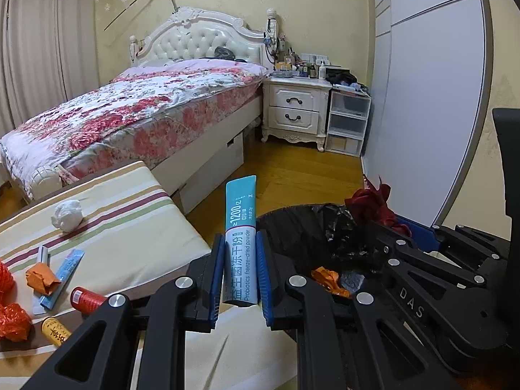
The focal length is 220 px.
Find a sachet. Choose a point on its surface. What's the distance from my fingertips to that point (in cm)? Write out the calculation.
Where the fingertips would meet: at (239, 243), depth ≈ 13.1 cm
Sachet: at (239, 242), depth ≈ 11.2 cm
Forward = object depth − fingertip depth = 11.2 − 13.1 = -1.9 cm
Right of the fingertips ≈ 0.0 cm
Down from the fingertips ≈ -0.5 cm
Total distance = √(forward² + right² + down²) = √((-1.9)² + 0.0² + (-0.5)²) = 2.0 cm
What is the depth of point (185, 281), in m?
0.07
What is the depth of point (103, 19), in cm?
195.4
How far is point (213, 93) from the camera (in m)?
1.04
